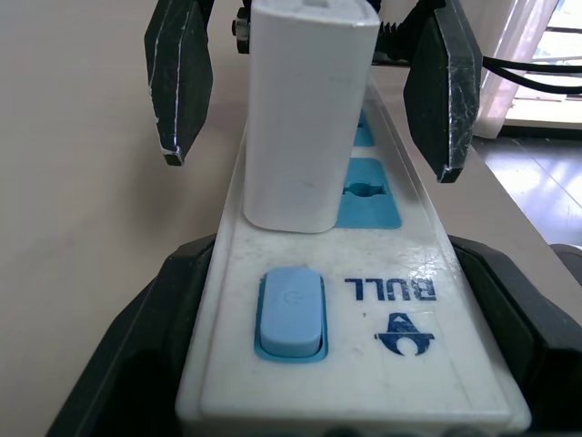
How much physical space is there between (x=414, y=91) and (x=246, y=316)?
0.287 feet

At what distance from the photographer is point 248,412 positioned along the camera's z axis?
57 millimetres

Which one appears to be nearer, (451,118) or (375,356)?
(375,356)

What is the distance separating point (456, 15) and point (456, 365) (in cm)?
9.1

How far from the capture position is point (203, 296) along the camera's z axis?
0.07 metres

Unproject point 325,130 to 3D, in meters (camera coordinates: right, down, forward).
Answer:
(0.007, -0.019, 0.075)

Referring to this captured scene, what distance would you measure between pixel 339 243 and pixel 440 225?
0.03 meters

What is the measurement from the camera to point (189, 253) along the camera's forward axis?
8.1 cm

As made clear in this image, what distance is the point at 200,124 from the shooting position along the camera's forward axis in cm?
10.4

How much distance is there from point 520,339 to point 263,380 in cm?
4.5

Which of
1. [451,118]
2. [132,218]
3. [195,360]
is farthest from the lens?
[132,218]

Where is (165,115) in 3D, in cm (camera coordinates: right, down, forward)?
(-3.1, -2.6, 8.8)

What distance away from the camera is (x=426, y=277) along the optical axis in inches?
3.05

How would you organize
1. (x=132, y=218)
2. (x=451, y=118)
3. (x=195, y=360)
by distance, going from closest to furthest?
(x=195, y=360) → (x=451, y=118) → (x=132, y=218)

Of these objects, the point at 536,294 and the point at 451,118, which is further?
the point at 451,118

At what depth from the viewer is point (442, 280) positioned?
0.08 meters

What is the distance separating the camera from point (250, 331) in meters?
0.07

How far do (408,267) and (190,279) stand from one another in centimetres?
4.7

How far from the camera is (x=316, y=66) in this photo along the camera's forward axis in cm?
6.7

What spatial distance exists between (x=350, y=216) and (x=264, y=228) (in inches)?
0.88

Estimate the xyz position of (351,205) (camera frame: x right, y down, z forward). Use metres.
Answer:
(0.016, -0.004, 0.095)

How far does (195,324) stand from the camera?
6.8cm
